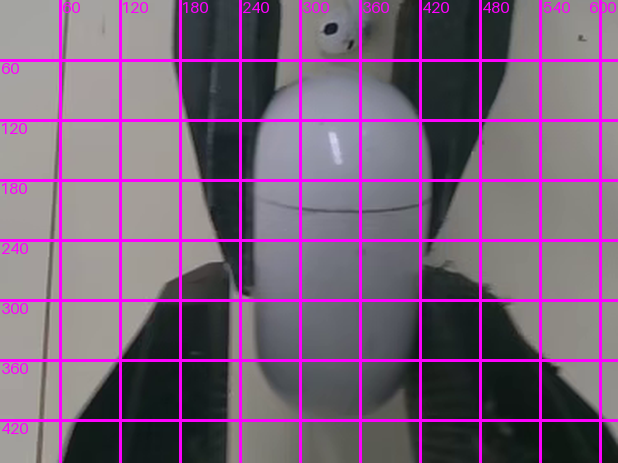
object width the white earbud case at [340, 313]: 2.1 cm
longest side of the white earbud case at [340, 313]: 4.3 cm
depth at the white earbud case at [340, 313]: 7.7 cm
